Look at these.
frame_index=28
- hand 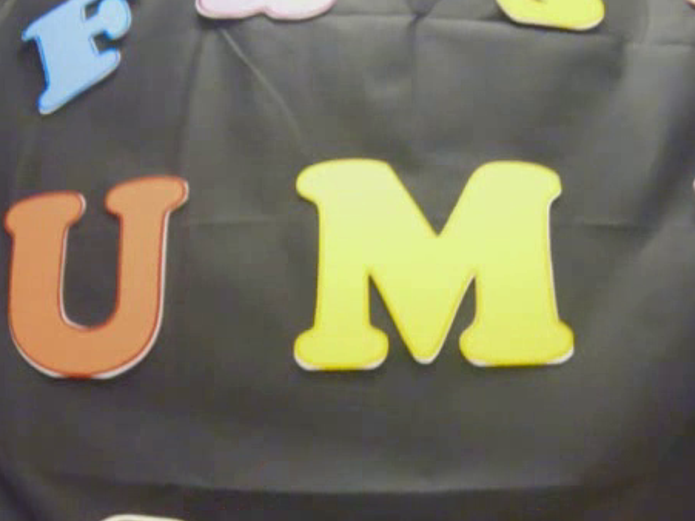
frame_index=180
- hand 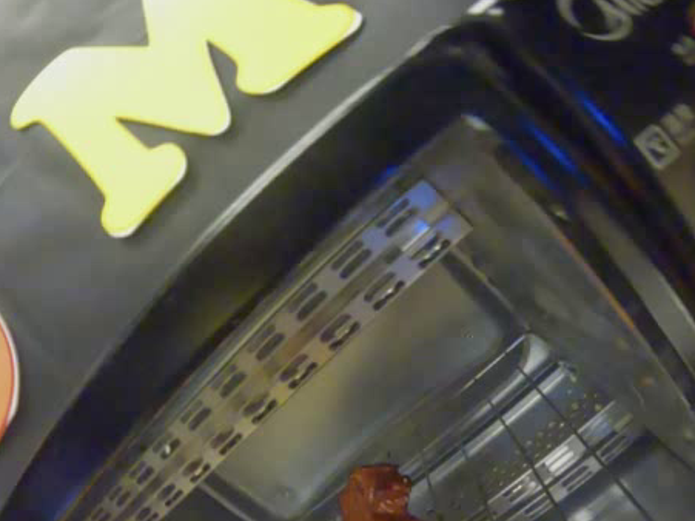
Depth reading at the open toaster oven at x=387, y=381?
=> 29.4 centimeters
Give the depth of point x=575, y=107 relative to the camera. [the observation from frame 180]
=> 6.7 centimeters
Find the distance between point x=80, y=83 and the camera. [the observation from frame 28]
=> 69.2 centimeters
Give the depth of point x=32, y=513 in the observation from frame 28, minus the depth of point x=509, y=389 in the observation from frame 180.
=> 29.1 centimeters
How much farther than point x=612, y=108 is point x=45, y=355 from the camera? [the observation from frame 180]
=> 39.8 centimeters
